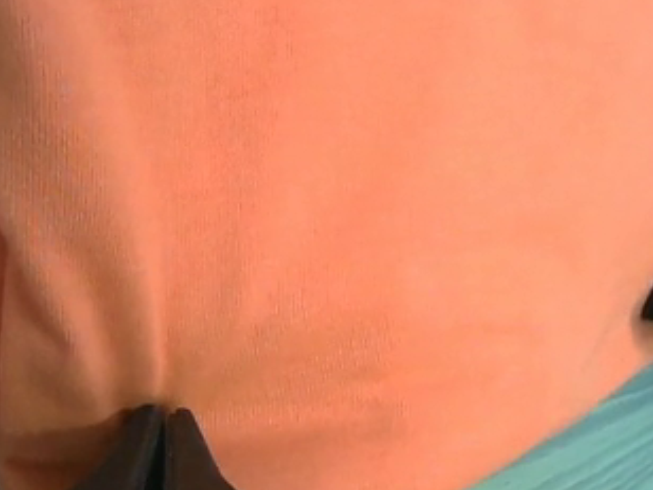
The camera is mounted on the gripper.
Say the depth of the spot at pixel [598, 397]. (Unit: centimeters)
24.4 centimeters
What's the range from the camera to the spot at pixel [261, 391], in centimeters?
15.9 centimeters
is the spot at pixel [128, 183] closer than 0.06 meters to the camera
No
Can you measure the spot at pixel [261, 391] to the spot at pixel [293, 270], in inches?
1.0 inches
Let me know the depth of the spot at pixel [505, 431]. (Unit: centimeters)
21.0 centimeters
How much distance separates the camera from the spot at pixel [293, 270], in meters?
0.157 meters
